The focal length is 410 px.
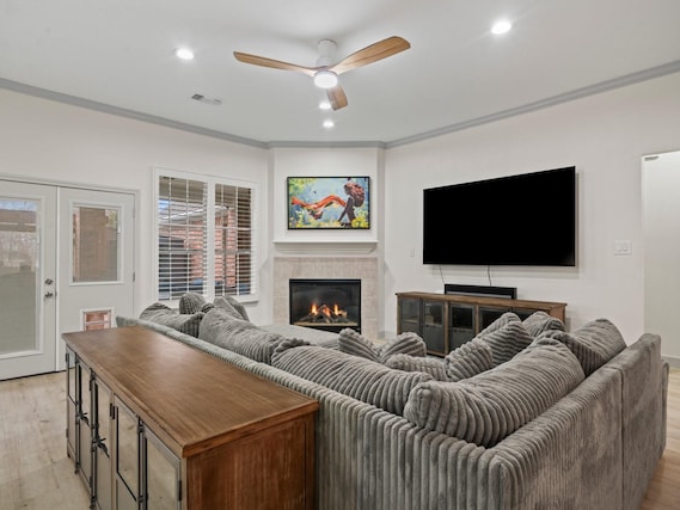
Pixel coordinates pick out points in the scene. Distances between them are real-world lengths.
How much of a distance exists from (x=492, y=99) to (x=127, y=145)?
4.12m

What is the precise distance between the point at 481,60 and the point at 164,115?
11.6ft

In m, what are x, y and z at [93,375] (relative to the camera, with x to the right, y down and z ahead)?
(-1.08, 0.53, 1.75)

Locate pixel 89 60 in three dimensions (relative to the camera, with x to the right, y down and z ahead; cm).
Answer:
(-216, -168, 343)

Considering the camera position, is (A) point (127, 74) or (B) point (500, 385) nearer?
(B) point (500, 385)

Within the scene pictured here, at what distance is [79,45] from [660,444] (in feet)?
15.9

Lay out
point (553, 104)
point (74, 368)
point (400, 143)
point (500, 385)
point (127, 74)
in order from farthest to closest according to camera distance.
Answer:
point (400, 143) → point (553, 104) → point (127, 74) → point (74, 368) → point (500, 385)

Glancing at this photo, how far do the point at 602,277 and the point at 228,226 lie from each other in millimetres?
4471

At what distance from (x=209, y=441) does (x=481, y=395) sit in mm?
717

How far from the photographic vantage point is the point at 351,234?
5860 mm

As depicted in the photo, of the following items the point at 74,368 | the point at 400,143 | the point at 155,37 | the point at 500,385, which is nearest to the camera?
the point at 500,385

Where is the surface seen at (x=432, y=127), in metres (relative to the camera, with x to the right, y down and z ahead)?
(1.18, -1.65, 5.27)

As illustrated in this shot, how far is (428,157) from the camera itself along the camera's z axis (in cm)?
555

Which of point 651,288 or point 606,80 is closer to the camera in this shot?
point 606,80

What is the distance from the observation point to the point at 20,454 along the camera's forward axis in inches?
95.5

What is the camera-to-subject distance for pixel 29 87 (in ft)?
12.8

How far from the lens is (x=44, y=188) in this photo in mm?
4036

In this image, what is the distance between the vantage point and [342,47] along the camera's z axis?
3262mm

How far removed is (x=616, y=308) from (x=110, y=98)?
18.3 feet

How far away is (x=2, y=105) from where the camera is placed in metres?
3.78

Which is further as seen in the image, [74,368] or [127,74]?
[127,74]

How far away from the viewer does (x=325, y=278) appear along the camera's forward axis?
5.83m

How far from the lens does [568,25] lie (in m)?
3.00
